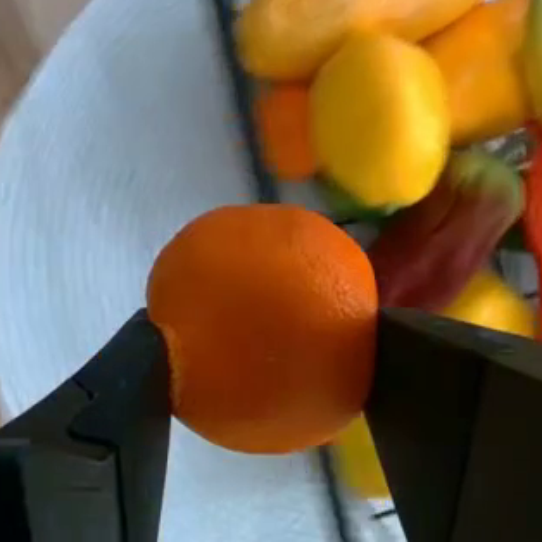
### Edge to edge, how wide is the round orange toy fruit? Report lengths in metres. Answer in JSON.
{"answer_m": 0.037}

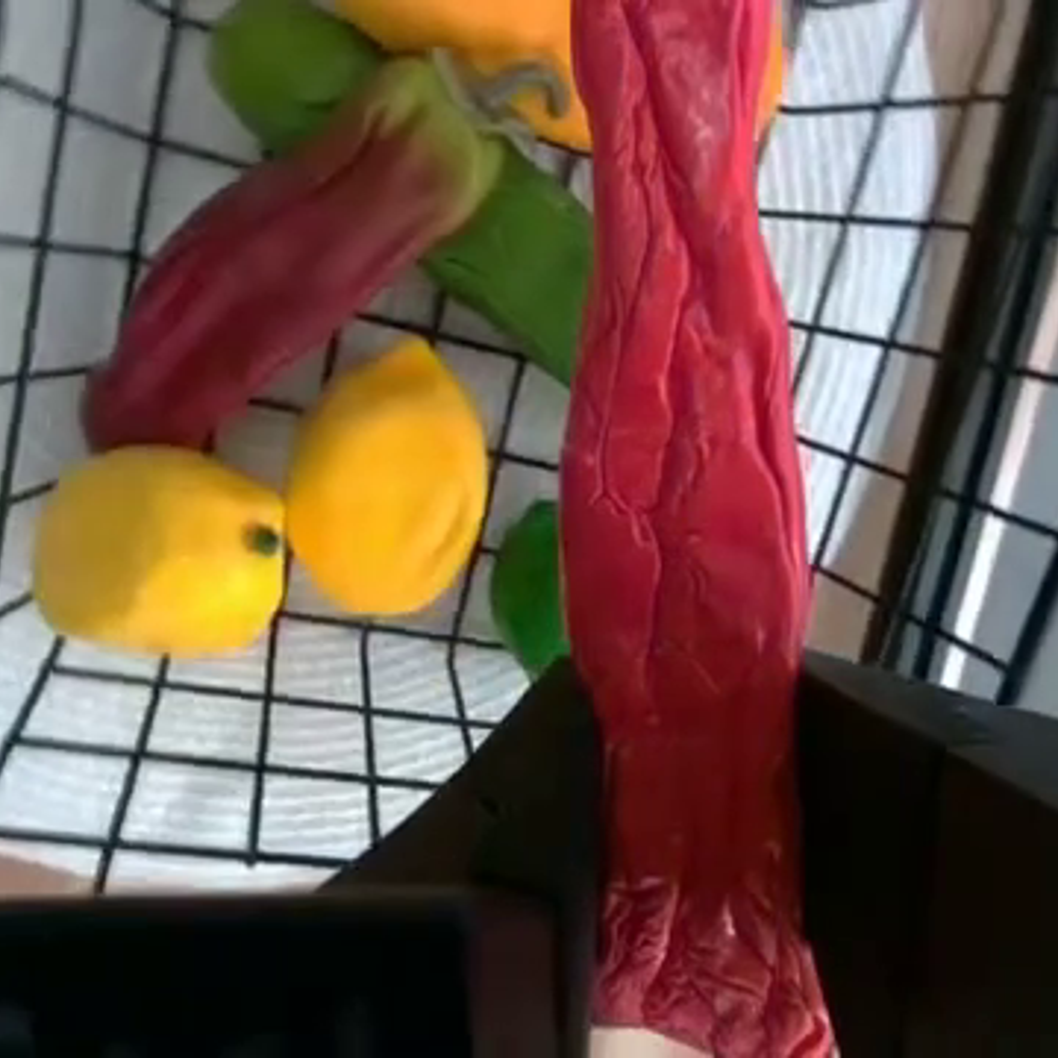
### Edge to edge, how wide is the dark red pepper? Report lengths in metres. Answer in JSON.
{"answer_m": 0.038}

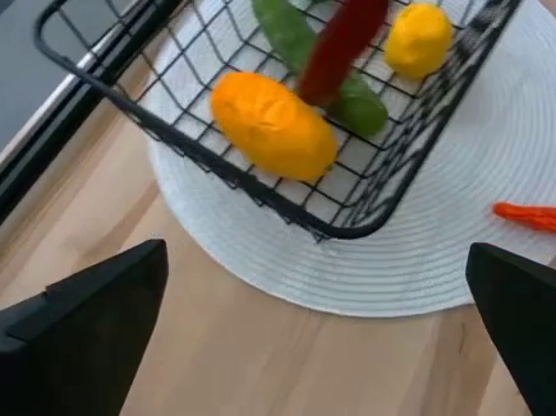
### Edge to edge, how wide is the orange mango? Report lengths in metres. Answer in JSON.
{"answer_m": 0.057}

